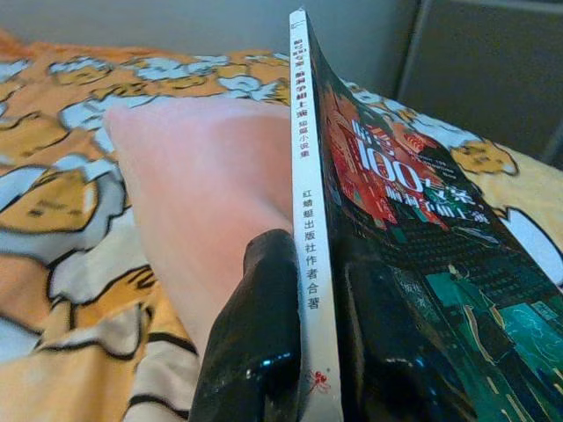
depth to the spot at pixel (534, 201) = 0.46 meters
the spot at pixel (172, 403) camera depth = 0.20 meters
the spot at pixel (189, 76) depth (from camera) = 0.81 meters
